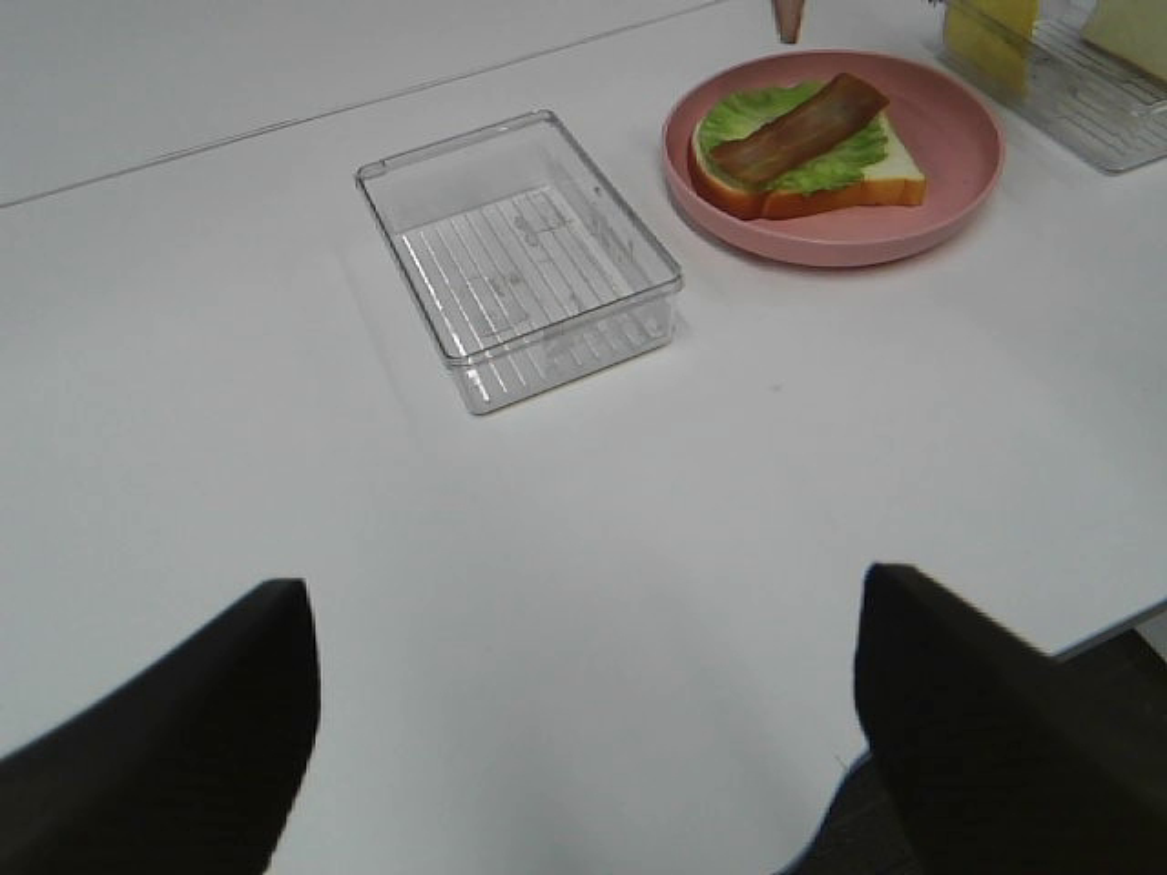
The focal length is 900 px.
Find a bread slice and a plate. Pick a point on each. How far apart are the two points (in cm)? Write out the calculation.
Bread slice: pixel (894, 183), depth ≈ 54.7 cm
Plate: pixel (954, 137), depth ≈ 58.3 cm
Offset in the image plane ≈ 6.3 cm
Depth offset = 58.3 − 54.7 = 3.6 cm
Total distance = √(offset in the image plane² + depth offset²) = √(6.3² + 3.6²) = 7.3 cm
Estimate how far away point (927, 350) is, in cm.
48.5
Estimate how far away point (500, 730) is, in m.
0.365
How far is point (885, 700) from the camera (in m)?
0.111
